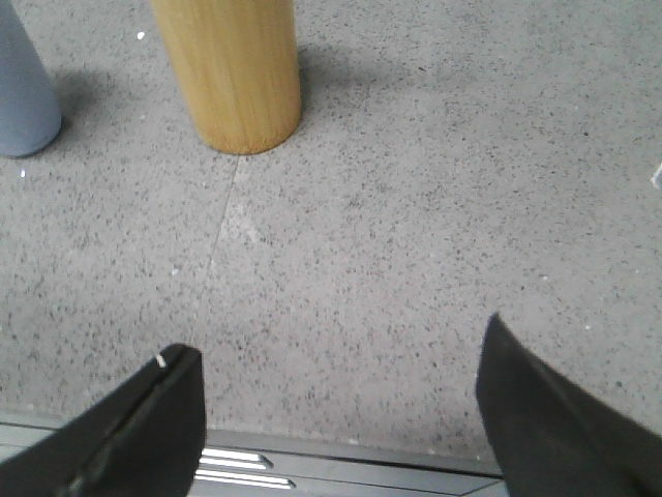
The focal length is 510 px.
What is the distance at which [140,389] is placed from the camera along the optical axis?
0.091m

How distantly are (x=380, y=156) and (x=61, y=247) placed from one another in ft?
0.707

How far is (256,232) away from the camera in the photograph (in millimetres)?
325

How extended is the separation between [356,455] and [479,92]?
0.265 metres

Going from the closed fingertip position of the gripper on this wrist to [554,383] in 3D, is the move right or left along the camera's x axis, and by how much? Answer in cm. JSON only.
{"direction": "right", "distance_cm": 3.6}

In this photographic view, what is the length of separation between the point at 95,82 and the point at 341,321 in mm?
278

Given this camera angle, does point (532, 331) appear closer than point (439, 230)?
Yes

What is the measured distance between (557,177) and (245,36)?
0.706 ft

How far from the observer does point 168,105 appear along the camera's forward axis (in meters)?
0.386

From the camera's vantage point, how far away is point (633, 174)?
335 millimetres

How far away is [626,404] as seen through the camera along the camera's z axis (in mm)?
262

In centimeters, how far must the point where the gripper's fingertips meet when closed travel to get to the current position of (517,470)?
4.0

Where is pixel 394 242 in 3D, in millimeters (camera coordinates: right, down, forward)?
(42, 4, 316)

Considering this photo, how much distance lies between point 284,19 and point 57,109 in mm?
192

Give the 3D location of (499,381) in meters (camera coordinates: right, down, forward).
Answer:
(0.034, 0.029, 0.101)

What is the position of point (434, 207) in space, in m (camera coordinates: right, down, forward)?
(0.069, -0.019, 0.328)

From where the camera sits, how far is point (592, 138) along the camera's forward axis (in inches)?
13.87

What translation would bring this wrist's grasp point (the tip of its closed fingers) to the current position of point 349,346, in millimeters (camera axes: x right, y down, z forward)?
(9, 29, 167)

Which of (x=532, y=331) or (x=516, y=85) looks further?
(x=516, y=85)

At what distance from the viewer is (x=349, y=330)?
28.8 cm

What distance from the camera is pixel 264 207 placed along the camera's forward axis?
33.4cm

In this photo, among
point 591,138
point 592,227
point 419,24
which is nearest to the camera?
point 592,227

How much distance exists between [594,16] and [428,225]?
25.0cm

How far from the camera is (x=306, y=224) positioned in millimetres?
326

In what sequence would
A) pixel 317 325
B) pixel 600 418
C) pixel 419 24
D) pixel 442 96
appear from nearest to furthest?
pixel 600 418 → pixel 317 325 → pixel 442 96 → pixel 419 24

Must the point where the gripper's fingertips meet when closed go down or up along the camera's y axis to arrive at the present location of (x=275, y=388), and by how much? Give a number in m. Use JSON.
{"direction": "down", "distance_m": 0.050}
